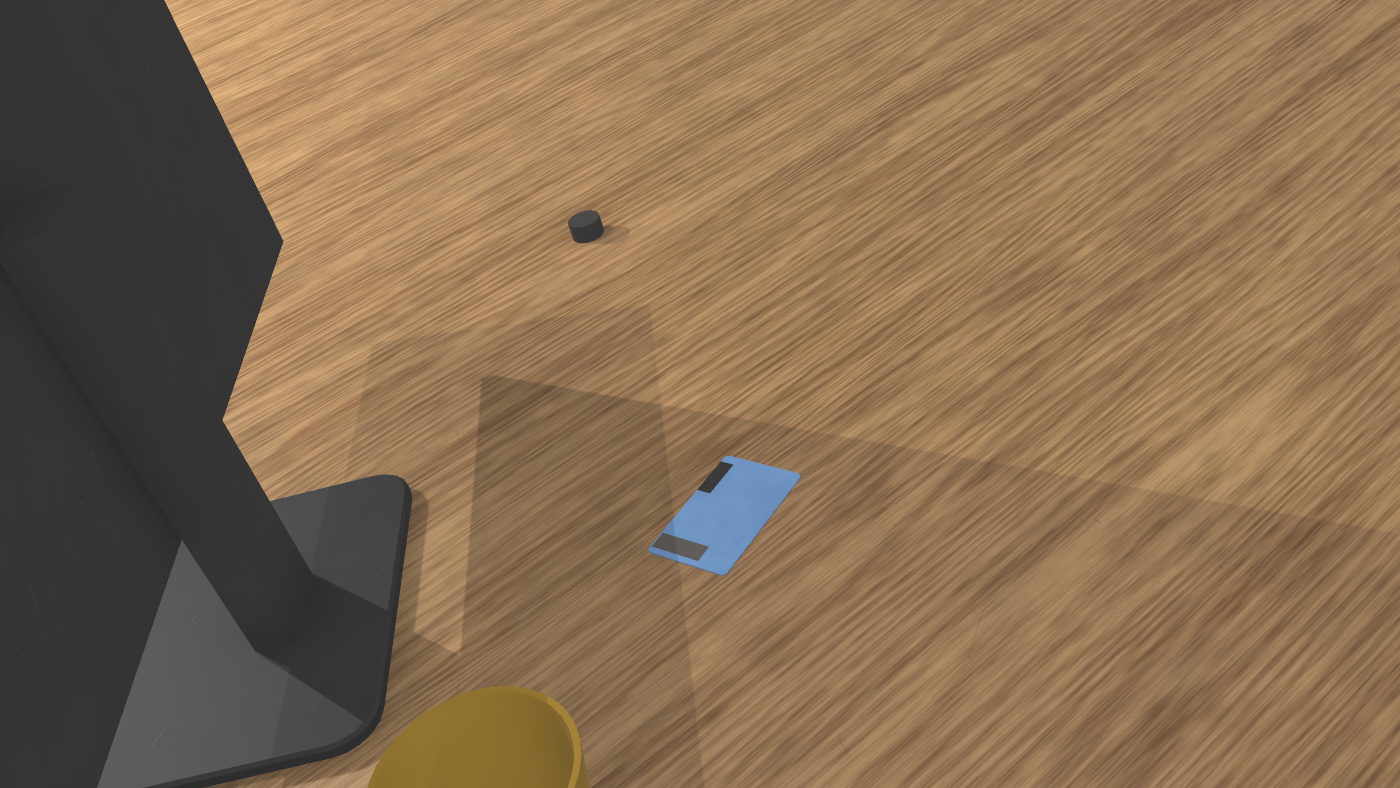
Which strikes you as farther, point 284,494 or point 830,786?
point 284,494

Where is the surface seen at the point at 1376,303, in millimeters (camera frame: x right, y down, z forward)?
(396, -53, 756)

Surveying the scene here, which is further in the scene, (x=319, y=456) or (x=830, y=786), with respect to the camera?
(x=319, y=456)

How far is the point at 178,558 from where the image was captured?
0.812m

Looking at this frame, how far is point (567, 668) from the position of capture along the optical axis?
2.221ft

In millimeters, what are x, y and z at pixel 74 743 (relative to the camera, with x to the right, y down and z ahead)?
(-264, 147, 545)

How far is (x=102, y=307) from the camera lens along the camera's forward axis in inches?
23.70

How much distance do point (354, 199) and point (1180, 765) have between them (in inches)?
35.41

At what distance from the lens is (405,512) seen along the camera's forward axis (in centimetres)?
79.9

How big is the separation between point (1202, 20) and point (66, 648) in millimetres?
973

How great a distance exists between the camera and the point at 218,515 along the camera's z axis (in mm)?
668

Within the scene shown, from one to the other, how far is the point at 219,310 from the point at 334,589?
0.190m

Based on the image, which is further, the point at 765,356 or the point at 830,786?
the point at 765,356

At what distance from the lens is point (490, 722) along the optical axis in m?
0.562

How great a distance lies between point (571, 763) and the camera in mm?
550

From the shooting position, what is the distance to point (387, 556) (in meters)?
0.767

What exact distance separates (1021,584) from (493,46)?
0.996 metres
